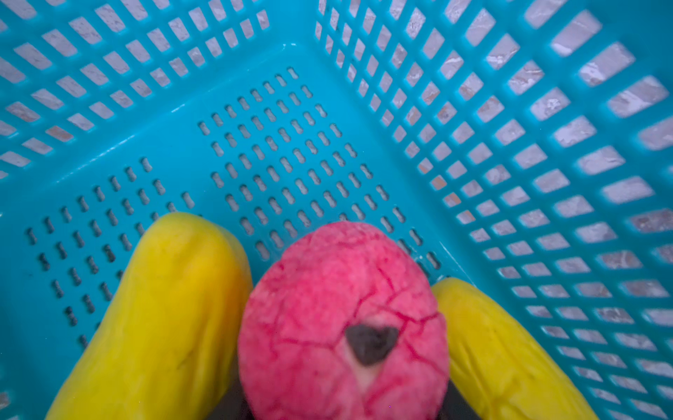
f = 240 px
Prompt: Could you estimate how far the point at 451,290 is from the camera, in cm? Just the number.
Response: 10.3

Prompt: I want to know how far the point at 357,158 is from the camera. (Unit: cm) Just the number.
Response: 14.1

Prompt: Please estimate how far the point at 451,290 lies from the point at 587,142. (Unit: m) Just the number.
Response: 0.066

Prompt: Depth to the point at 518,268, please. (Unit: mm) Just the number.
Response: 110

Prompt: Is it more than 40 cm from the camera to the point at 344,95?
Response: Nope.

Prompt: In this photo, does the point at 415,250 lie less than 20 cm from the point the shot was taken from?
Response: Yep.

